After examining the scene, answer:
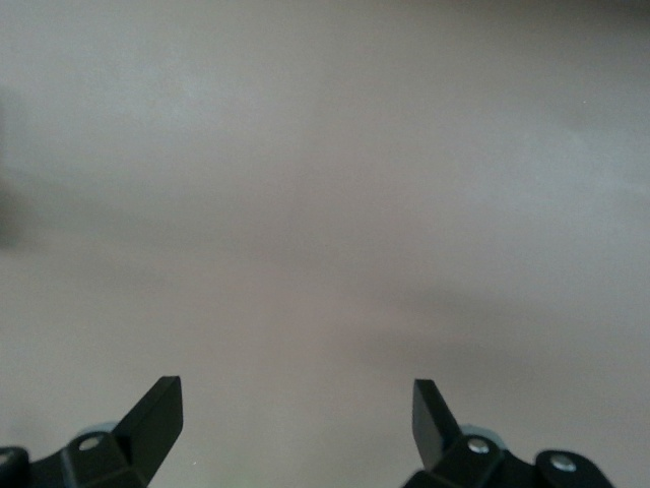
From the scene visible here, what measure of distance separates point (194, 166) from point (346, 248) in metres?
0.241

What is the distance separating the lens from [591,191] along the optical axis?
553 millimetres

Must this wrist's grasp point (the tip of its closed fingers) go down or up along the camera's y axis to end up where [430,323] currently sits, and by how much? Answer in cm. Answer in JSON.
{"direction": "down", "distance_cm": 5.7}

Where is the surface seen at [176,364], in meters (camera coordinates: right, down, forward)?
(-0.230, 0.180, 0.594)

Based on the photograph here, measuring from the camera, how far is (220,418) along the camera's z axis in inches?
24.07

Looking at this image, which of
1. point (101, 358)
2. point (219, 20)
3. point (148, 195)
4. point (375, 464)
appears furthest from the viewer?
point (375, 464)

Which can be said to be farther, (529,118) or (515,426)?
(515,426)

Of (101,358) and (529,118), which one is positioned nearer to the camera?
(529,118)

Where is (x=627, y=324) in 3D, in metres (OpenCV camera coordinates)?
(0.454, 0.120, 0.590)

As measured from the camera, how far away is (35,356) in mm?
589

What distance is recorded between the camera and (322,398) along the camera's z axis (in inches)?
23.89

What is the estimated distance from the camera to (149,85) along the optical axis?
520 millimetres

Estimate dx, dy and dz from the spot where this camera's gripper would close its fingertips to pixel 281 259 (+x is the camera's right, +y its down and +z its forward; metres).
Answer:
(-0.055, -0.039, 0.402)

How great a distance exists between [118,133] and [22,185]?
156 mm

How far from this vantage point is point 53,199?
0.546 m

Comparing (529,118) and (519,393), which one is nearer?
(529,118)

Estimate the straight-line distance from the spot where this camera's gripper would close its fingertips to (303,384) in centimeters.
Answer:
46.6

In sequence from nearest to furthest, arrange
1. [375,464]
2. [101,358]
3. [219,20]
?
1. [219,20]
2. [101,358]
3. [375,464]

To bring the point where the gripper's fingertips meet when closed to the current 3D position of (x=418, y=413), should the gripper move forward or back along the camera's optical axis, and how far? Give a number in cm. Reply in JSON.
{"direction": "back", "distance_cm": 1.9}

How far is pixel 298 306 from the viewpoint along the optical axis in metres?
0.579

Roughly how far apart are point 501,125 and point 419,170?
0.125 meters

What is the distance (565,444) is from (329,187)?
1.829ft

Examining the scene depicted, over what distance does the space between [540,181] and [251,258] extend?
1.391ft

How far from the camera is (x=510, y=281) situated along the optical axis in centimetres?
57.6

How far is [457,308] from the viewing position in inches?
22.93

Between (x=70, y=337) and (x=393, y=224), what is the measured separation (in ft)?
1.666

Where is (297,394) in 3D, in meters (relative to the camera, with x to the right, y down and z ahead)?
(-0.047, 0.230, 0.605)
